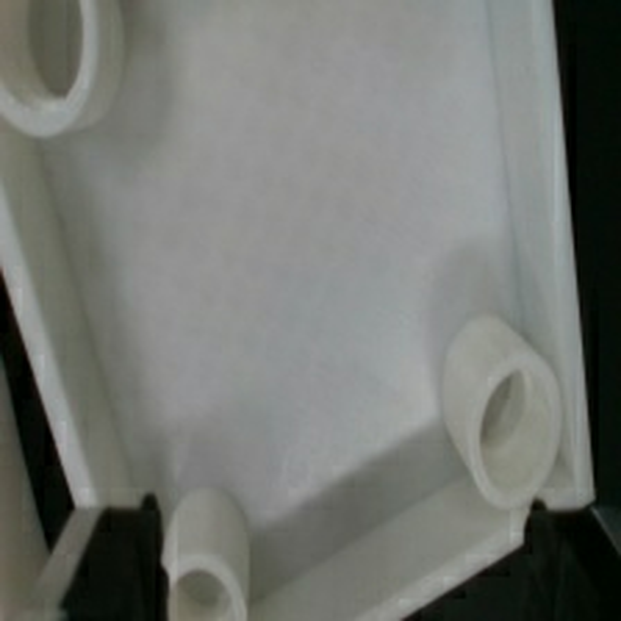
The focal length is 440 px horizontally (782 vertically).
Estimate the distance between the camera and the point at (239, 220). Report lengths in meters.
approximately 0.155 m
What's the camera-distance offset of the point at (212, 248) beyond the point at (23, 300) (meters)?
approximately 0.030 m
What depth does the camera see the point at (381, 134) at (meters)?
approximately 0.155 m
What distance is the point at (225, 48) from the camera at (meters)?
approximately 0.146 m
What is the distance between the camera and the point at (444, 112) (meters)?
approximately 0.157 m
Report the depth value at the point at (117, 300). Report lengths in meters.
approximately 0.154 m
